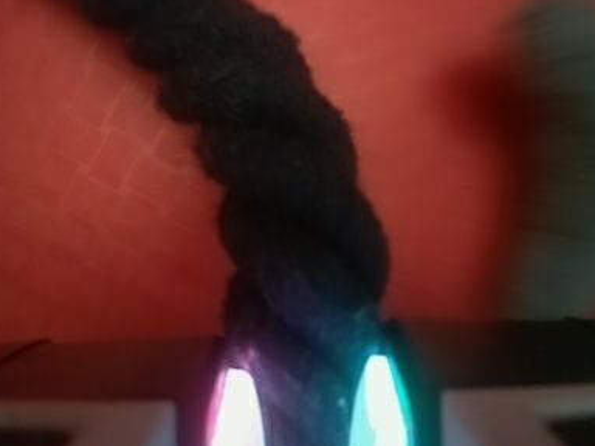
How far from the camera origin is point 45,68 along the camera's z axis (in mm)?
92

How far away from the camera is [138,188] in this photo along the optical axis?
0.10 metres

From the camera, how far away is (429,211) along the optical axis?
0.348 ft

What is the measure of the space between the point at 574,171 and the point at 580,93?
0.044ft

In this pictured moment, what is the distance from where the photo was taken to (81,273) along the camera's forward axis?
0.10m

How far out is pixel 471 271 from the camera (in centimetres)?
10.8

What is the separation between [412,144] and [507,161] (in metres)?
0.02

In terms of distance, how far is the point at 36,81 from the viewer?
0.09 meters

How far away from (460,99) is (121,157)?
2.72 inches

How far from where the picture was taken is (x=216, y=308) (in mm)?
99

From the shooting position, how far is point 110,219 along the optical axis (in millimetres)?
97

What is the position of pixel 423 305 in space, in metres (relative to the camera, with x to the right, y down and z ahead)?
(0.026, 0.017, 0.108)

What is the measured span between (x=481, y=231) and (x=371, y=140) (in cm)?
3.0

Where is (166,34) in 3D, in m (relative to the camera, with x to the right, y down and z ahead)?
(-0.022, -0.032, 0.084)

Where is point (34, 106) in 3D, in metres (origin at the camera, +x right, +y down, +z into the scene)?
(-0.049, -0.022, 0.092)

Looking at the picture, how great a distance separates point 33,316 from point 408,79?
0.284ft

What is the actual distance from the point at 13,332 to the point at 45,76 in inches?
1.91

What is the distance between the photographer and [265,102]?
8.5 cm
